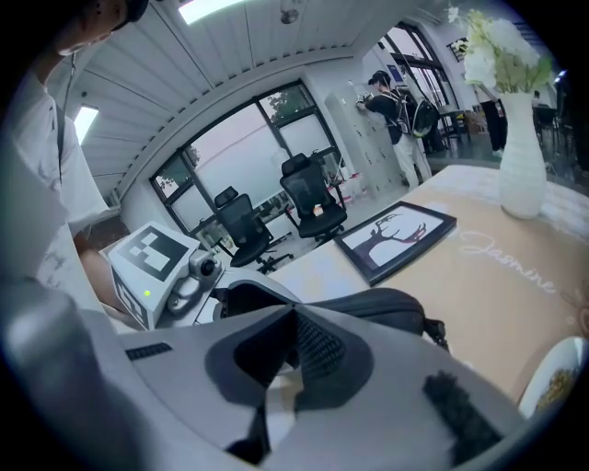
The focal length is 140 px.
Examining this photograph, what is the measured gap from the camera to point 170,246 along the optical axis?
0.113 metres

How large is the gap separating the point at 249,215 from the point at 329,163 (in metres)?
1.846

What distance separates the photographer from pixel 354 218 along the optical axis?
1.851 meters

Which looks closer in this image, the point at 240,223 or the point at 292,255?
the point at 240,223

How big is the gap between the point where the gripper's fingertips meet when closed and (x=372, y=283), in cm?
13.5

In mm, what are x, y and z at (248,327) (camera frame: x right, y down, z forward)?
(-28, 51, 69)

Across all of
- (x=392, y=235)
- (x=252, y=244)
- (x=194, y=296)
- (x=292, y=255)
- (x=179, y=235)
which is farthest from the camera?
(x=292, y=255)

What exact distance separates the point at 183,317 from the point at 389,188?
267.4 cm

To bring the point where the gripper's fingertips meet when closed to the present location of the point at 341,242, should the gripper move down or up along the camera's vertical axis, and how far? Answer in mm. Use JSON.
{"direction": "up", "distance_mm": 42}

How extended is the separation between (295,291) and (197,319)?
17.9 centimetres

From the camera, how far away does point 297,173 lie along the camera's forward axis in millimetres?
1527

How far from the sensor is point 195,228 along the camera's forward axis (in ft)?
8.109

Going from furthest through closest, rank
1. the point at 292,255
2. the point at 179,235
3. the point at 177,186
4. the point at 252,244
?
the point at 177,186 → the point at 292,255 → the point at 252,244 → the point at 179,235

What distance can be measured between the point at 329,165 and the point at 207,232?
2.756 m

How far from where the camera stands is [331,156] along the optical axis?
240.8 centimetres

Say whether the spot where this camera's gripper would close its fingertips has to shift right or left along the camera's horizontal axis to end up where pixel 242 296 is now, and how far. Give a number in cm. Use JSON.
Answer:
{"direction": "left", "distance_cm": 5.8}

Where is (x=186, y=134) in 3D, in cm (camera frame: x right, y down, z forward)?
(-194.7, -179.5, 170.5)

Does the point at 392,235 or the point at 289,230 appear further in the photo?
the point at 289,230

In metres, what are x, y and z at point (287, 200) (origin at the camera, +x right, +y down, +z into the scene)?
(-0.193, -0.709, 2.589)

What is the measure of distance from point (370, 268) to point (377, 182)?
2.309 m

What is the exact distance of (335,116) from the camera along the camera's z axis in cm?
178.0

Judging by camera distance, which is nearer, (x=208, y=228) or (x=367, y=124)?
(x=367, y=124)

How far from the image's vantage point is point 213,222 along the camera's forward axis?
8.107 ft

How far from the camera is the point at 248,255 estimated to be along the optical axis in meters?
1.388

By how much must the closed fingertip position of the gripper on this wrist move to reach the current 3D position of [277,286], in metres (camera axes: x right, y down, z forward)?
(-0.018, 0.008, 0.058)

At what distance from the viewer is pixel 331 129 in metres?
2.102

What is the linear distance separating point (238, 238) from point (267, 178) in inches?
51.36
